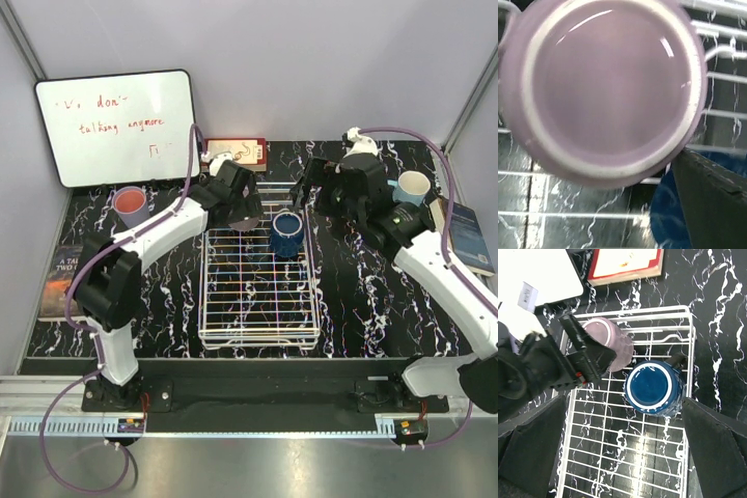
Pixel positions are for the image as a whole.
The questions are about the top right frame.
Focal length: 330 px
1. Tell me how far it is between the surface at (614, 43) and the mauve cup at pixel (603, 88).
1.7 cm
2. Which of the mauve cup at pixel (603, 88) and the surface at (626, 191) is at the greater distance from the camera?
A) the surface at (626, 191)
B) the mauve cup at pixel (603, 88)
A) the surface at (626, 191)
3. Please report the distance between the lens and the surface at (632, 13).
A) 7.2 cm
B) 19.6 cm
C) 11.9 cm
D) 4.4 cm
C) 11.9 cm
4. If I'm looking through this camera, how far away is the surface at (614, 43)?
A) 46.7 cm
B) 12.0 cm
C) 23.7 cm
B) 12.0 cm
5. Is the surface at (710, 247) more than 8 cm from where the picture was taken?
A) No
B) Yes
B) Yes
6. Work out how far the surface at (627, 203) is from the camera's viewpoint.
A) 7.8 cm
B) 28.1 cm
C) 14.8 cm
B) 28.1 cm
